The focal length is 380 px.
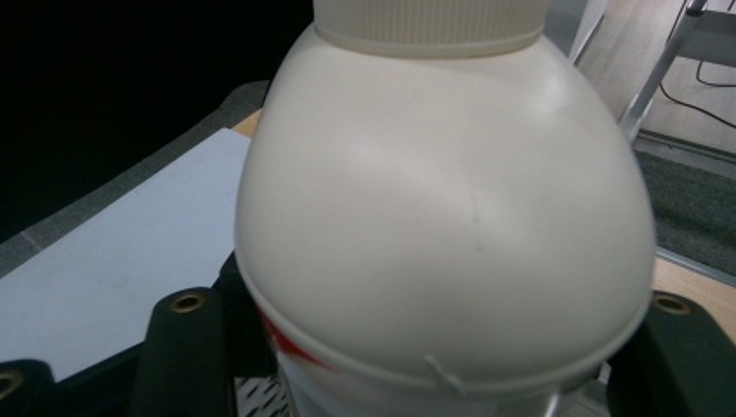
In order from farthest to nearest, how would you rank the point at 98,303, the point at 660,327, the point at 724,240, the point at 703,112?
1. the point at 703,112
2. the point at 724,240
3. the point at 98,303
4. the point at 660,327

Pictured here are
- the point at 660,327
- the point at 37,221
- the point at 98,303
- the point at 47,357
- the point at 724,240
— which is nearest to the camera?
the point at 660,327

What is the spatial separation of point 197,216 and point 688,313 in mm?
338

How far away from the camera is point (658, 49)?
1.666 metres

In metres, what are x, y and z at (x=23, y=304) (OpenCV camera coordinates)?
(-0.261, 0.073, 0.285)

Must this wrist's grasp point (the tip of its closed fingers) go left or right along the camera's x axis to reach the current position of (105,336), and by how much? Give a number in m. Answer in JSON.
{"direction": "left", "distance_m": 0.194}

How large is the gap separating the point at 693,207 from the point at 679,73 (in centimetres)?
77.8

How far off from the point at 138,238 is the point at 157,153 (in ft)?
3.994

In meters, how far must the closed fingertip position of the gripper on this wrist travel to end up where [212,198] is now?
0.280

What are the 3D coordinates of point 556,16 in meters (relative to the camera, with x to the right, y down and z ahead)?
(0.627, -0.636, 1.234)

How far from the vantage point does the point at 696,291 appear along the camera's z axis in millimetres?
287

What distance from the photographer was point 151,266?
30.1 centimetres

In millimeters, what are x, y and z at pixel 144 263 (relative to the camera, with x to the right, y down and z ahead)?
(-180, 44, 304)

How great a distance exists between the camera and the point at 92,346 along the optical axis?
259 millimetres

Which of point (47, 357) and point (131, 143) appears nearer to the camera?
point (47, 357)

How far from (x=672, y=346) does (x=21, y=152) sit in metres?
1.418

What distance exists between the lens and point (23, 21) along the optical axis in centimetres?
93.7

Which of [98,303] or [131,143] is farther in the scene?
[131,143]

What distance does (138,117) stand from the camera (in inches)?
48.41

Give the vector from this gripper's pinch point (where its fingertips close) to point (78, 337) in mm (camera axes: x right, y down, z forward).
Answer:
(-212, 83, 152)

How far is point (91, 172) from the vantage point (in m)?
1.202

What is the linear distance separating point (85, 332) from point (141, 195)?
136mm

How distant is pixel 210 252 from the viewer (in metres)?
0.307

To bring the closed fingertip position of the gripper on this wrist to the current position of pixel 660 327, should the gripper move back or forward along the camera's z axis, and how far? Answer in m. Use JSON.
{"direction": "back", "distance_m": 0.046}

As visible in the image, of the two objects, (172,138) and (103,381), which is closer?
(103,381)

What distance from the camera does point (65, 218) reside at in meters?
1.235

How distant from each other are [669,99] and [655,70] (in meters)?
0.314
